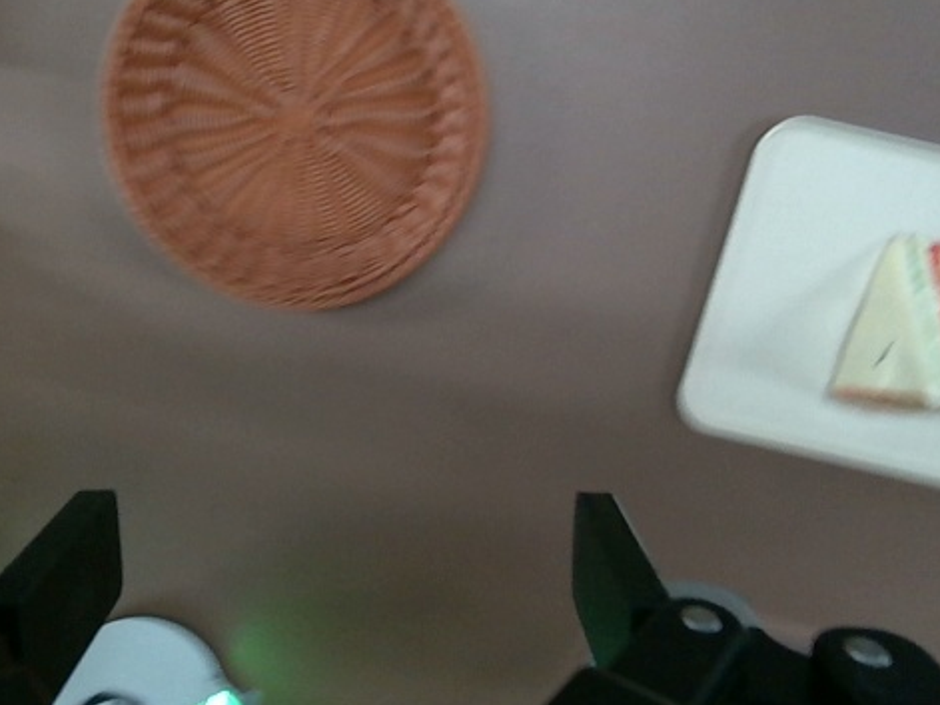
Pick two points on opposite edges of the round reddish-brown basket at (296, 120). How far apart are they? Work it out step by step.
True size ~ 29.0 cm
Edge pixels: (126, 195), (463, 26)
Apparent size = sqrt((463 - 126)**2 + (195 - 26)**2) = 377 px
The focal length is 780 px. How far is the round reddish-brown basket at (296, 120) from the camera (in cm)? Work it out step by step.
Depth = focal length * true size / apparent size = 780 * 29.0 / 377 = 60.0 cm
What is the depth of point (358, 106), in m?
0.613
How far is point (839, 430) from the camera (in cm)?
65.1
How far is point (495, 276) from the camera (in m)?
0.645
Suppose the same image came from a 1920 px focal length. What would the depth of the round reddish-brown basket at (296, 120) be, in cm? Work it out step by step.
Depth = focal length * true size / apparent size = 1920 * 29.0 / 377 = 147.7 cm
